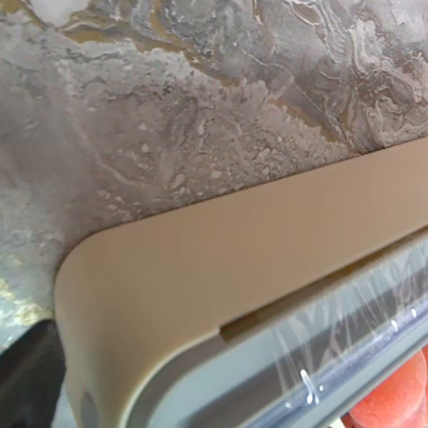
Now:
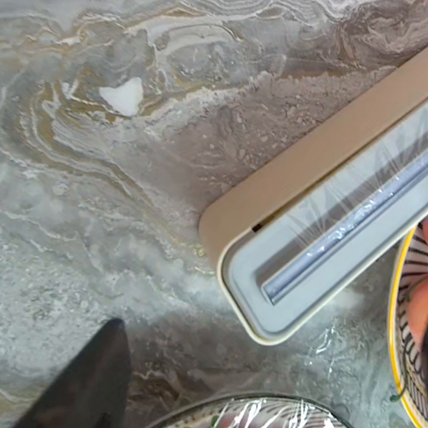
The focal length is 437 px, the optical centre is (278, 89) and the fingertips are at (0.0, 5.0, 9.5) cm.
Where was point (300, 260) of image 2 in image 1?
[266, 417]
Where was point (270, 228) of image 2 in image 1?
[251, 339]
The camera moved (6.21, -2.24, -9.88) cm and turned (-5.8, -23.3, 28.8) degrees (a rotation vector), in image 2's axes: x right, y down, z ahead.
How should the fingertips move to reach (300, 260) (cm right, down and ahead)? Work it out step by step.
In image 1: (266, 417)
Lens distortion: small
Corrected for the turn = (266, 417) rotated by (5.8, 23.3, -28.8) degrees = (608, 314)
Shift in x = 608 - 300 = 308 px
Pixels from centre = 608 - 278 = 330 px
Depth = (focal length * move right - pixels from centre * move ahead) / shift = (437 * 6.21 - 330 * (-9.88)) / 308 = (2713.77 - (-3260.4)) / 308 = 5974.17 / 308 = 19.4 cm
Right of the camera ~ 1.0 cm
Down from the camera ~ 7.1 cm
Offset = (right, down, depth) - fingertips = (1.0, 7.1, 19.4) - (0.0, 5.0, 9.5) = (1.0, 2.1, 9.9) cm
Would closing now pinch that exact spot? no
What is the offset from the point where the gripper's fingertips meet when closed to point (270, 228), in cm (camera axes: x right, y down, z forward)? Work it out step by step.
In image 1: (251, 339)
Lens distortion: small
Corrected for the turn = (251, 339) rotated by (5.8, 23.3, -28.8) degrees = (550, 245)
Shift in x = 550 - 270 = 280 px
Pixels from centre = 550 - 278 = 272 px
Depth = (focal length * move right - pixels from centre * move ahead) / shift = (437 * 6.21 - 272 * (-9.88)) / 280 = (2713.77 - (-2687.36)) / 280 = 5401.13 / 280 = 19.3 cm
Right of the camera ~ -0.4 cm
Down from the camera ~ 5.7 cm
Offset = (right, down, depth) - fingertips = (-0.4, 5.7, 19.3) - (0.0, 5.0, 9.5) = (-0.4, 0.7, 9.8) cm
Would closing now pinch that exact spot? no
